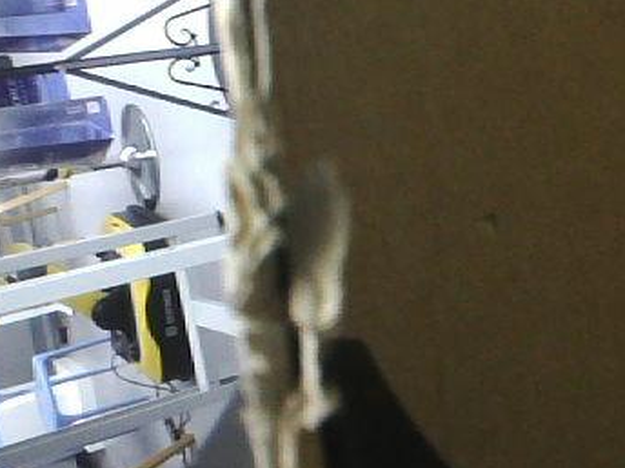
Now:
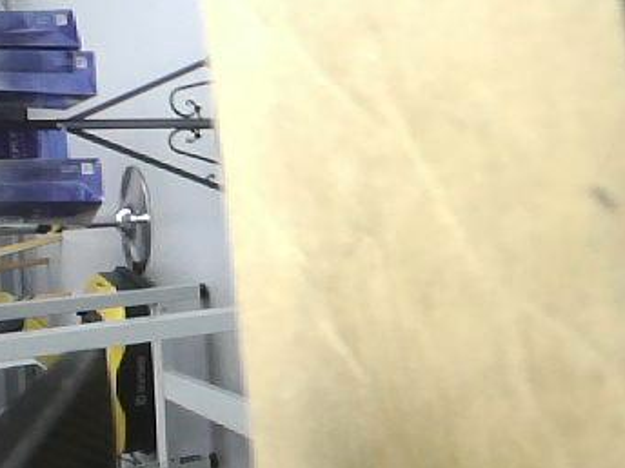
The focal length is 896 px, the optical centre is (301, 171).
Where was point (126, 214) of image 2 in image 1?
[131, 153]
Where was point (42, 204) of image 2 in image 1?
[54, 147]
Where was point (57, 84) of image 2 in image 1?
[50, 25]
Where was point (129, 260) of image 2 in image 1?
[140, 198]
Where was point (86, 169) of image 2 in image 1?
[92, 108]
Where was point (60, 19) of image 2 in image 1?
out of view
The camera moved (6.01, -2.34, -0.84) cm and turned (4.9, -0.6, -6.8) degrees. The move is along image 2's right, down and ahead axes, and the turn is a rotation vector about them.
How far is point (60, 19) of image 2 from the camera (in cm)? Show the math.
In image 1: out of view, so can't triangulate
Depth ≈ 280.2 cm
